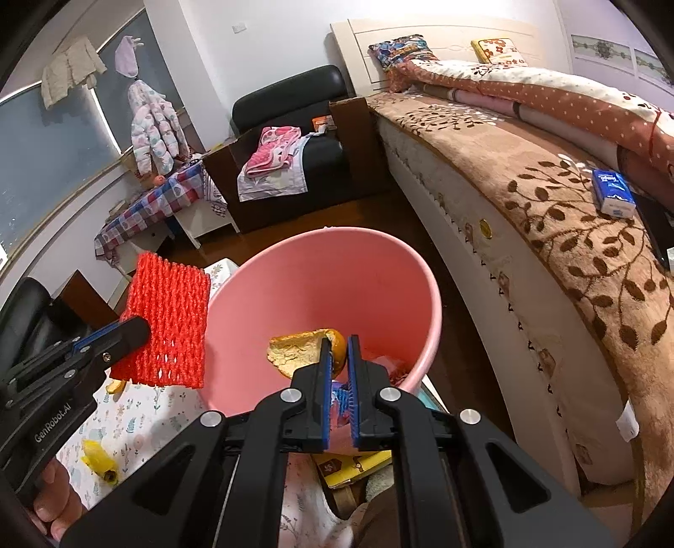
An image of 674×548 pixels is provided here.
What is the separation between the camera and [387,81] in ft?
4.400

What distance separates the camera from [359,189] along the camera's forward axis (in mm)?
1310

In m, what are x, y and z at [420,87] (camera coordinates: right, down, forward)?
(0.422, -0.978, 1.019)

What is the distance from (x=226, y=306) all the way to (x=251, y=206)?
124.1 centimetres

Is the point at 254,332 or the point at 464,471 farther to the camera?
the point at 254,332

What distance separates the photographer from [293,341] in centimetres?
14.3

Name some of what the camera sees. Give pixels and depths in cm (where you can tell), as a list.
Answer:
- banana peel (99, 462)
- open pink bin (337, 270): 29.8 cm
- orange peel (301, 348): 13.9 cm

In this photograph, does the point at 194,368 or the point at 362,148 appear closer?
the point at 194,368

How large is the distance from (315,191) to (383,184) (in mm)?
359

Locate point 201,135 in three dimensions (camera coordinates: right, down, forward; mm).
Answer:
(-1045, -1091, 1561)

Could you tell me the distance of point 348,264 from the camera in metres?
0.290

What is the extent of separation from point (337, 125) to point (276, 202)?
0.523 meters

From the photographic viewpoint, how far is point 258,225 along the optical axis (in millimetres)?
1453

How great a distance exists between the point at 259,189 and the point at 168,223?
4.161ft

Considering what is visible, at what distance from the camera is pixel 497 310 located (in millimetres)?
429

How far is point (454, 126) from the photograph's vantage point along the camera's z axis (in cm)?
51.9

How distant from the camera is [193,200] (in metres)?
1.326
